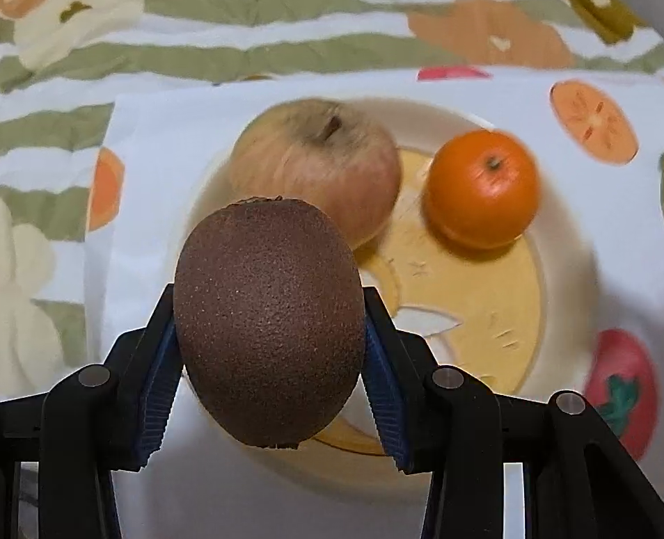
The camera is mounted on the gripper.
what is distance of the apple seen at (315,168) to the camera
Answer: 0.153m
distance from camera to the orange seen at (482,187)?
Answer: 0.182m
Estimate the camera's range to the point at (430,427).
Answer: 0.077m
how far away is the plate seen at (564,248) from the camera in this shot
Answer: 0.199m
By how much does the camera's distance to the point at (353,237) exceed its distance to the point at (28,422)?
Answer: 0.106m
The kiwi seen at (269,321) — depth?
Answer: 0.092m
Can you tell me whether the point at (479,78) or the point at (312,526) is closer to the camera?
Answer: the point at (312,526)
